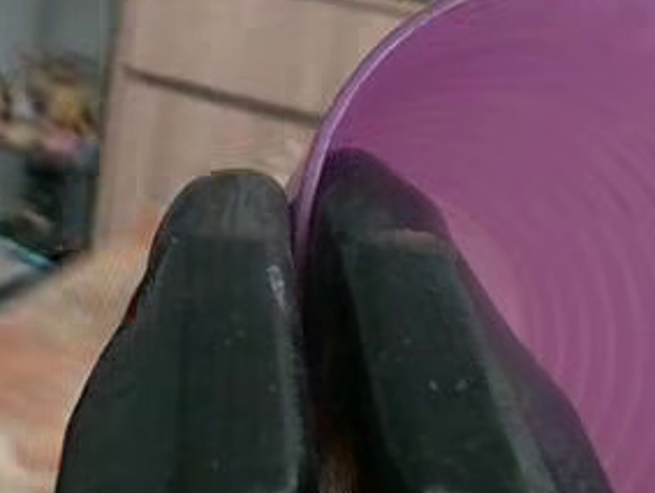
I'd like to know the distance between point (70, 311) and the cup at (651, 322). Use meters.
The real-world distance between point (70, 311) and the cup at (651, 322) is approximately 0.433 metres.

I'd like the distance from the camera to the cup at (651, 322). Use meters.
Relative to the camera, the cup at (651, 322) sits at a depth of 0.140 metres.

Next: point (454, 172) or point (563, 21), which is closer to the camera?
Of point (563, 21) and point (454, 172), the one nearer the lens is point (563, 21).

I'd like the distance from the camera to point (77, 269). Use meters.
Point (77, 269) sits 0.572 metres from the camera.

Is point (70, 311) nearer the camera than point (274, 246), or is it the reverse?
Point (70, 311) and point (274, 246) differ in depth, and the closer of them is point (274, 246).

Give the depth of point (385, 315) relative to the camera. Use meters.
In camera coordinates, point (385, 315) has a depth of 0.069 metres.

